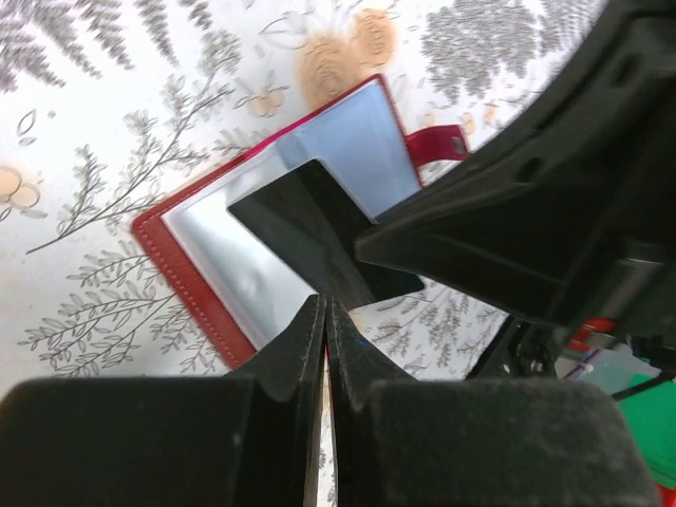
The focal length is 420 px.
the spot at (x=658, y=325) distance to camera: 12.6 cm
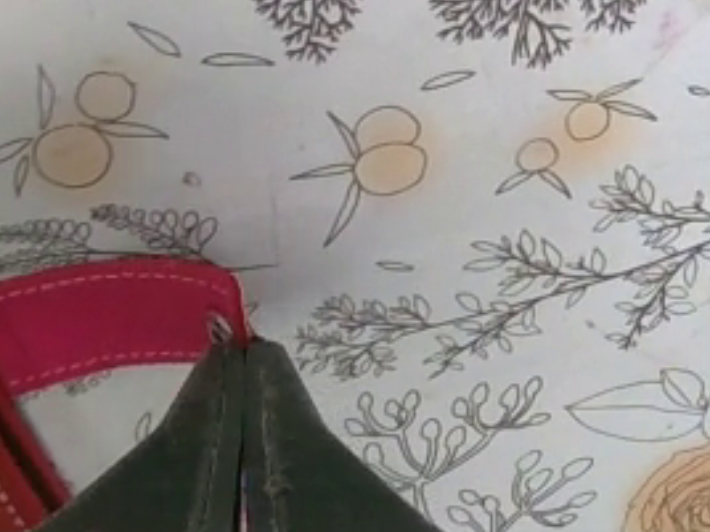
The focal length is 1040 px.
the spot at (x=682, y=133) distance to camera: 16.3 cm
